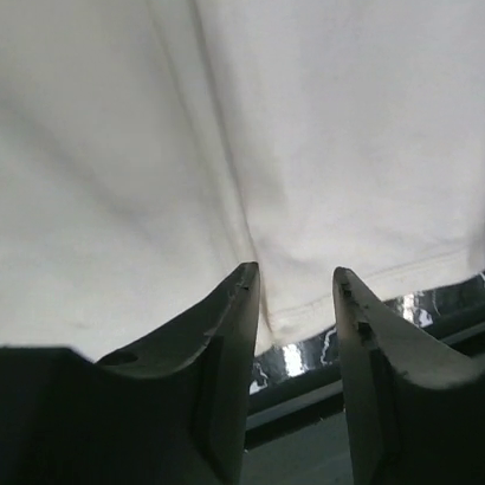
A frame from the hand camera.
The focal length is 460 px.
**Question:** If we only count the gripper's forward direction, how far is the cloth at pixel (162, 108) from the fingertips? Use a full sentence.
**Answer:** In the gripper's forward direction, the gap from the tips to the cloth measures 0.05 metres.

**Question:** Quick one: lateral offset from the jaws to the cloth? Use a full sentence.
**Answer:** Seen from the wrist camera, the cloth is offset from the fingertips by 0.05 metres to the left.

